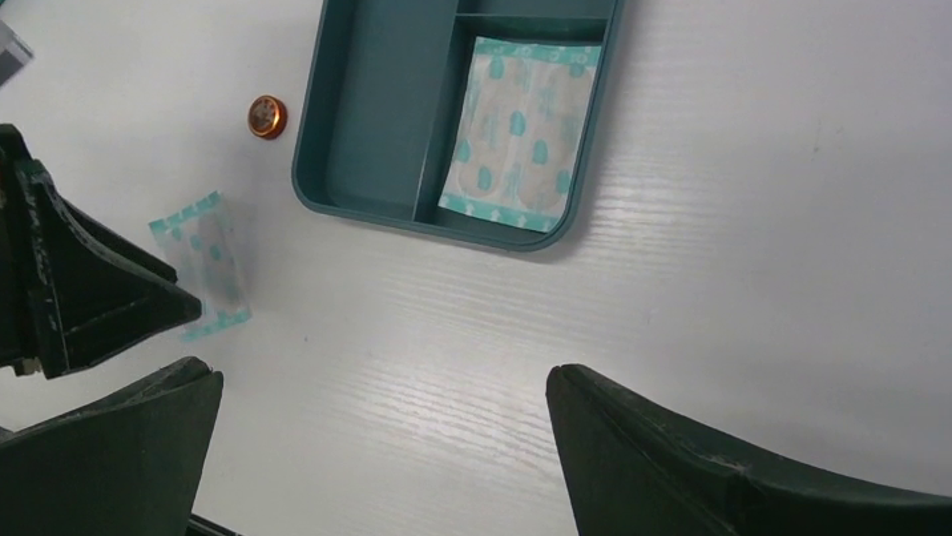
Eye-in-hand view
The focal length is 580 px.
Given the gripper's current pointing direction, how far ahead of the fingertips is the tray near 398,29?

Approx. 239 millimeters

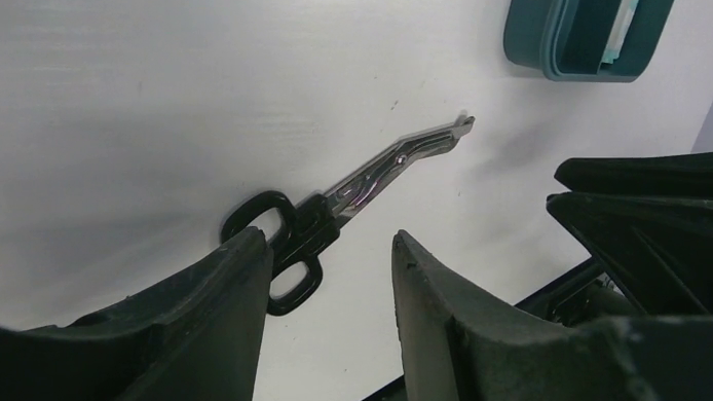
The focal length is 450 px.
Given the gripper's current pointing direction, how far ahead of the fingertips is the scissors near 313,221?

Approx. 28 millimeters

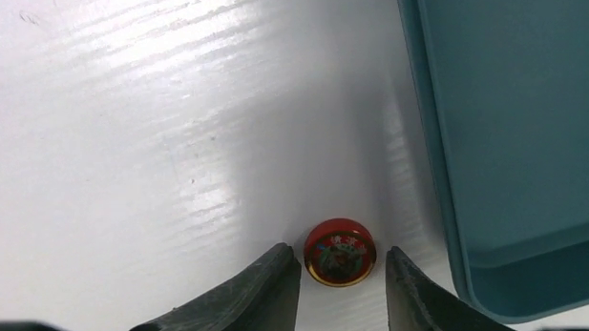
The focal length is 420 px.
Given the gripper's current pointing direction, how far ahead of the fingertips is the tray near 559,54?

Approx. 40 millimeters

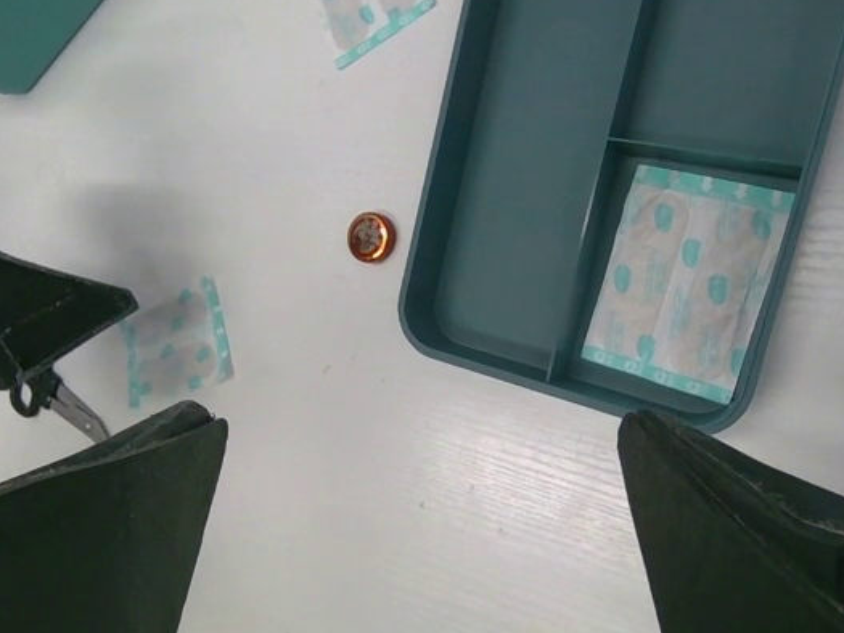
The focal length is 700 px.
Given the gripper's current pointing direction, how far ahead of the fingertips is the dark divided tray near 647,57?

Approx. 200 millimeters

